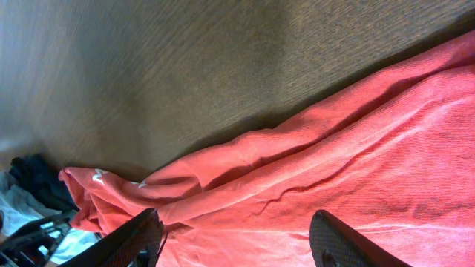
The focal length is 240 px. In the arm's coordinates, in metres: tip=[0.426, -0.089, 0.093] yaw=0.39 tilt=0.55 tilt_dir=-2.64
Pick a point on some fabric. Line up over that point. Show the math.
Fabric: at (367, 159)
Going straight down, the gripper lands at: (303, 134)
Gap right in the image ≈ 0.041 m
Gap up in the image ≈ -0.009 m
Image right, in the arm's axes = (cos(yaw), sin(yaw)) = (cos(0.39), sin(0.39)) = (0.925, 0.380)
Image up, in the arm's axes = (-sin(yaw), cos(yaw)) = (-0.380, 0.925)
Move = gap right * image right + gap up * image up = 0.041 * (0.925, 0.380) + (-0.009) * (-0.380, 0.925) = (0.041, 0.007) m
New position = tip + move = (0.426, -0.089) + (0.041, 0.007) = (0.467, -0.082) m
Distance to move = sqrt(0.041^2 + 0.007^2) = 0.042 m
Lined up before the move (within 0.02 m)? 0.042 >= 0.02, so no
